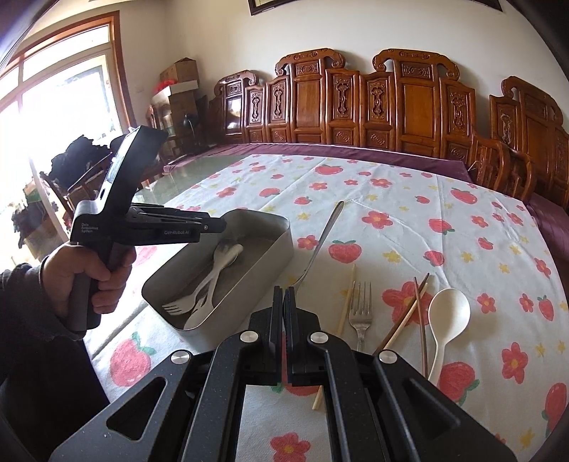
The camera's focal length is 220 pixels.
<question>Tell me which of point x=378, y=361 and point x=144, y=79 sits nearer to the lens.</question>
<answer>point x=378, y=361</answer>
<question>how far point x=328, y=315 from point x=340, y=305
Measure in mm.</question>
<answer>about 21mm</answer>
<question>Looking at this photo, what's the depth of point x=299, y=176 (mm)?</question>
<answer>about 572mm</answer>
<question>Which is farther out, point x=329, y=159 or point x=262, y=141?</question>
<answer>point x=262, y=141</answer>
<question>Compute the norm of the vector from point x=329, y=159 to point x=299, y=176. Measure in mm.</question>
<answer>about 171mm</answer>
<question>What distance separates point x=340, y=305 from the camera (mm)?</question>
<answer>about 245mm</answer>
